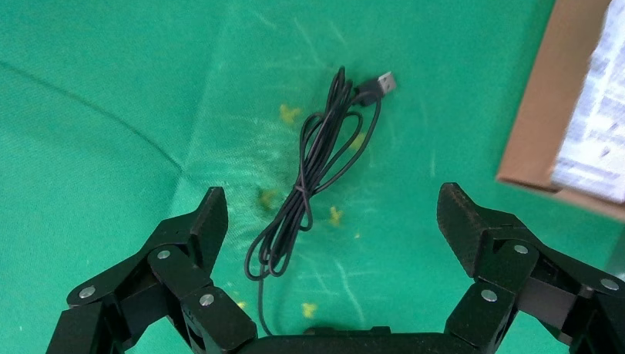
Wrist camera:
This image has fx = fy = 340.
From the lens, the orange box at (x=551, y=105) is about 25.5 cm away.
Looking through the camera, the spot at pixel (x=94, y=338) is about 7.2 cm away.
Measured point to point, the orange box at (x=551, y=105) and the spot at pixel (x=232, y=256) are 26.3 cm apart.
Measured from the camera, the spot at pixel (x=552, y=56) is 25.4 cm away.
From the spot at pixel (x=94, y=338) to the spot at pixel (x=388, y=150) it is 20.7 cm.
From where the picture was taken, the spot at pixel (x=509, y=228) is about 11.4 cm away.
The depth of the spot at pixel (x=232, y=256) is 23.1 cm.
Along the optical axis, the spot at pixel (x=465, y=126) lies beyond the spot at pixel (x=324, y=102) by 3.8 cm.
